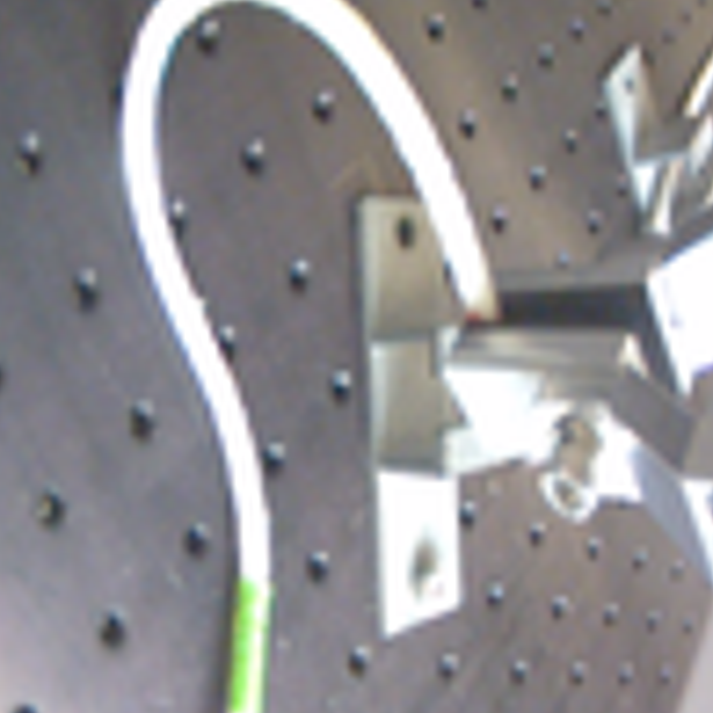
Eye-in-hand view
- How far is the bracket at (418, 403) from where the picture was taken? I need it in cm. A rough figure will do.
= 19
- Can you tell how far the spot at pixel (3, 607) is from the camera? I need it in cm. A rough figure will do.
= 14
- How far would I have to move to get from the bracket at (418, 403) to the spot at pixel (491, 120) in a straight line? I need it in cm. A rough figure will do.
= 8
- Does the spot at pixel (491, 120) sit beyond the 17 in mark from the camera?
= No
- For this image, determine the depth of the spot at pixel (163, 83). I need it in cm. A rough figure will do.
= 17
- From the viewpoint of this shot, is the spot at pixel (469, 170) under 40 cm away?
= Yes
